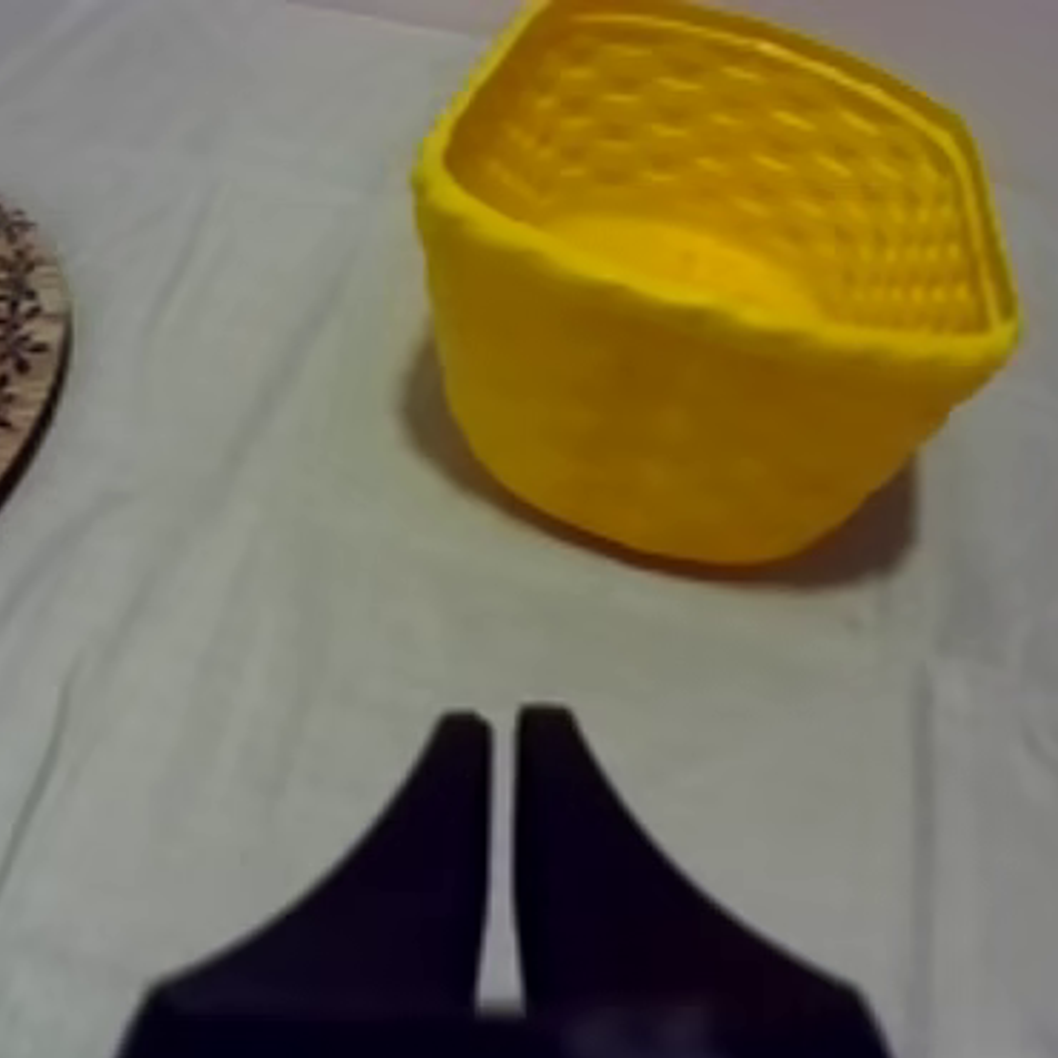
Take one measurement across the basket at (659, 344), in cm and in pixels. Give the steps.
Actual size ≈ 16.0 cm
Edges: (418, 165), (962, 398)
Size in pixels = √((962 - 418)² + (398 - 165)²) = 592 px
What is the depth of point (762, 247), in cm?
46.5
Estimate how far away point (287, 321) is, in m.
0.399
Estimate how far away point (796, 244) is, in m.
0.458
